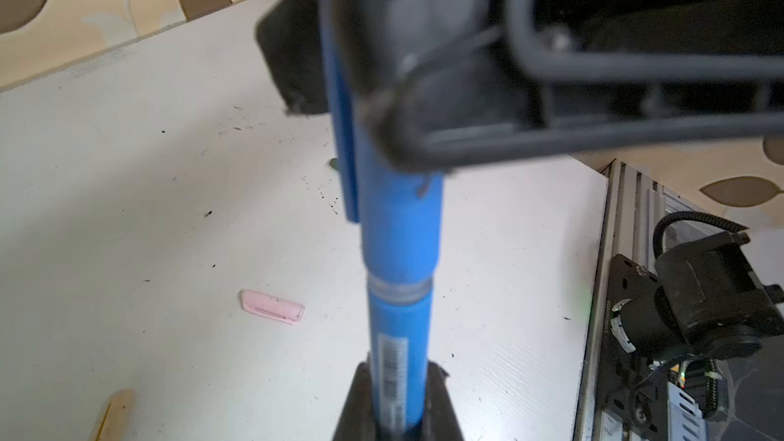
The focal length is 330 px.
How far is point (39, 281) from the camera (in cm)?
28.0
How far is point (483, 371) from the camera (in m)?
0.325
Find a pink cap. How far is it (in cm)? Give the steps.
Position in the image: (272, 304)
Edge pixels: (238, 298), (303, 316)
Size in pixels = √((303 - 238)² + (316 - 298)²) = 67 px
Physical size ≈ 6.1 cm
Depth = focal length × physical size / size in pixels = 330 × 6.1 / 67 = 30.0 cm
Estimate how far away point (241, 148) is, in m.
0.408
